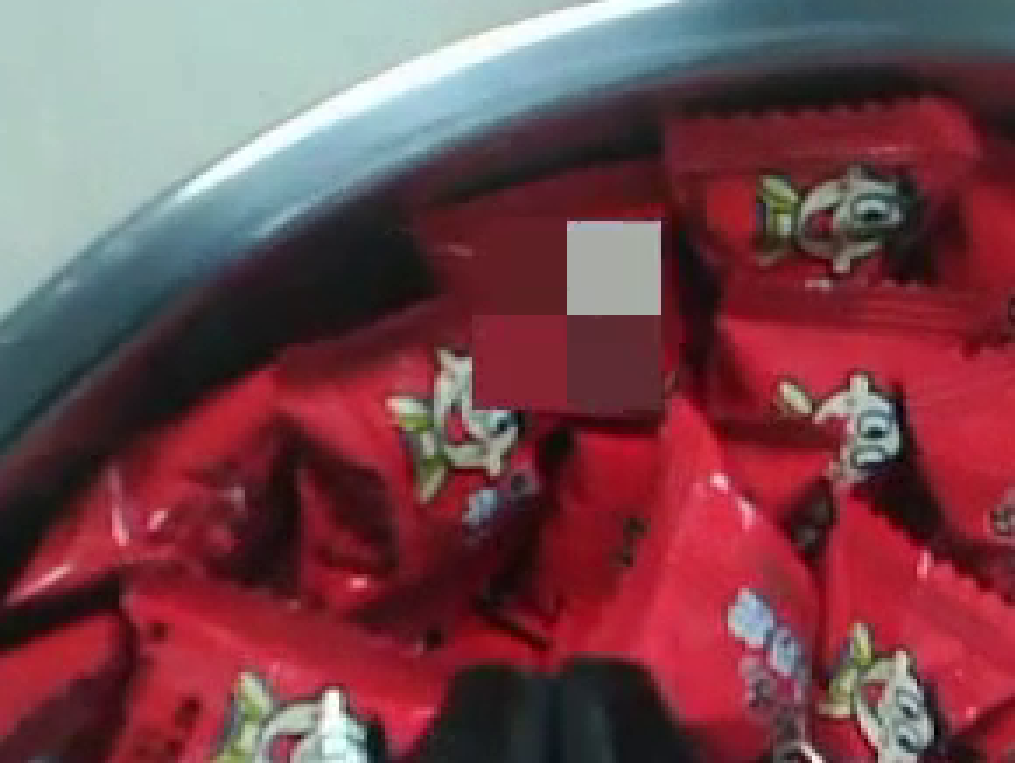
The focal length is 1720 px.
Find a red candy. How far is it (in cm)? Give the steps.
Position in the image: (827, 190)
Opposite edges: (680, 206), (956, 182)
Span in the image = √((956 - 680)² + (206 - 182)²) = 277 px
Real span ≈ 2.6 cm
Depth = focal length × real span / span in the image = 1720 × 2.6 / 277 = 16.1 cm
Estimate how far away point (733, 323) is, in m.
0.168
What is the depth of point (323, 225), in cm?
14.6
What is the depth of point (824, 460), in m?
0.172
